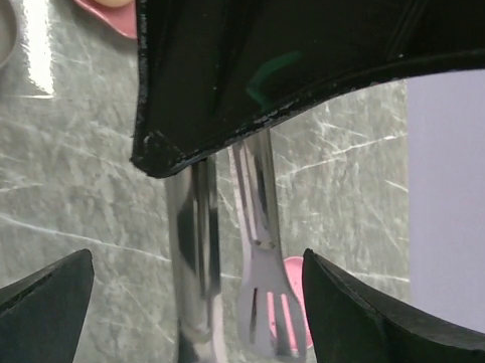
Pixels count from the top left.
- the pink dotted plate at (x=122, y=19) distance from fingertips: 31 cm
